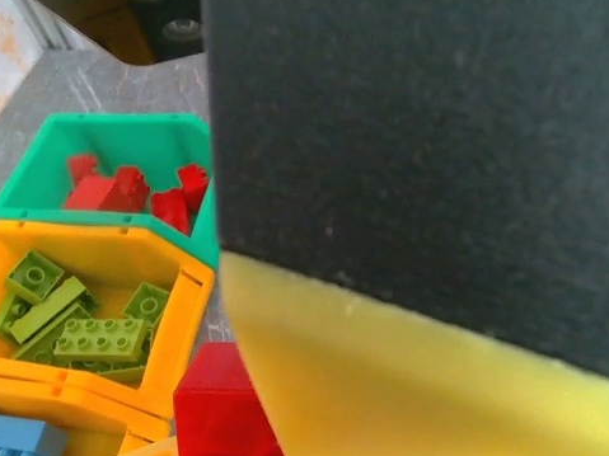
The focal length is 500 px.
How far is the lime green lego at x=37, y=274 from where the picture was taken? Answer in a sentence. The distance from the camera to the lime green lego at x=37, y=274 is 404 millimetres.
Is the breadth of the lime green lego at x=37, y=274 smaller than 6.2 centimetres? Yes.
